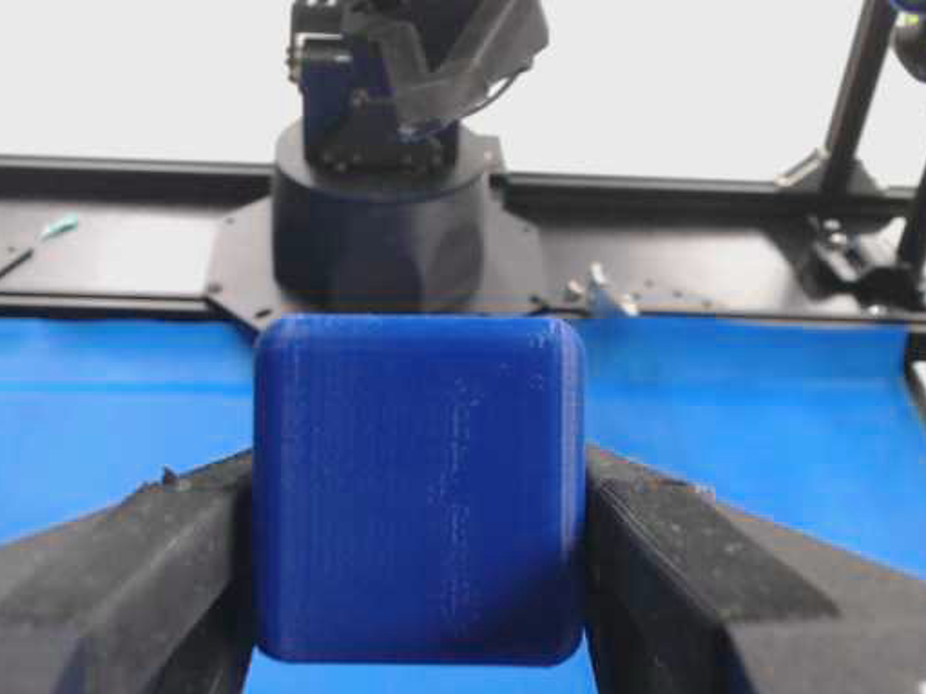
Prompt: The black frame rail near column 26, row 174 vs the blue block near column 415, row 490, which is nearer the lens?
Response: The blue block

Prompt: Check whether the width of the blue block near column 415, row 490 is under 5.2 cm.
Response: Yes

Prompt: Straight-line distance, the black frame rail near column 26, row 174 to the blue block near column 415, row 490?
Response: 717 mm

